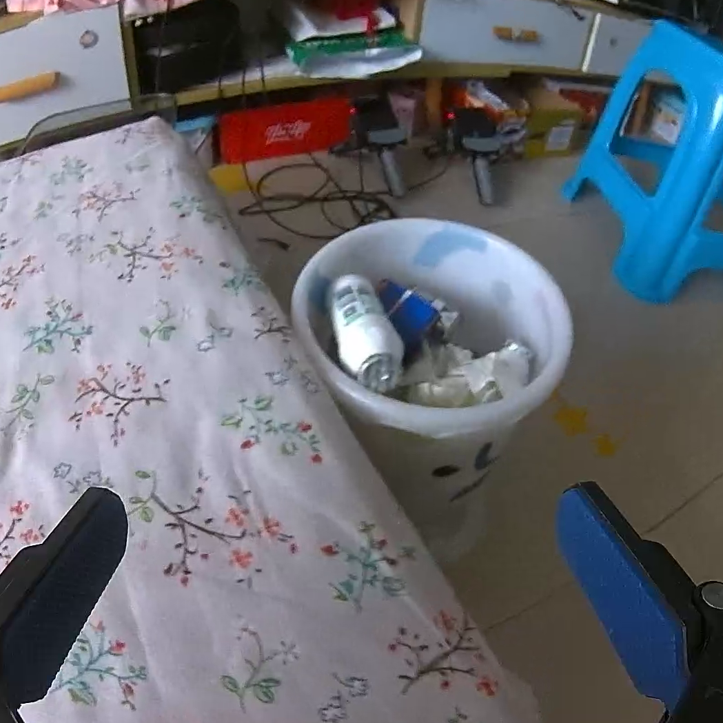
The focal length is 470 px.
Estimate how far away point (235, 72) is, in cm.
79.5
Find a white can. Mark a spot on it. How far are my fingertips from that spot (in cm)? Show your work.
Where the fingertips would meet: pixel (344, 462), depth ≈ 12.9 cm
White can: pixel (369, 344), depth ≈ 30.0 cm
Ahead = object depth - fingertip depth = 30.0 - 12.9 = 17.1 cm
Right of the fingertips ≈ 1.7 cm
Down from the fingertips ≈ -2.8 cm
Total distance = √(ahead² + right² + down²) = √(17.1² + 1.7² + (-2.8)²) = 17.4 cm
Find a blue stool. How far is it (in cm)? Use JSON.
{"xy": [675, 207], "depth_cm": 61.9}
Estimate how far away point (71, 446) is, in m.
0.231
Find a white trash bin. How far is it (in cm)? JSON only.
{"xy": [434, 456], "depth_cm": 29.0}
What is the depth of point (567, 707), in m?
0.344
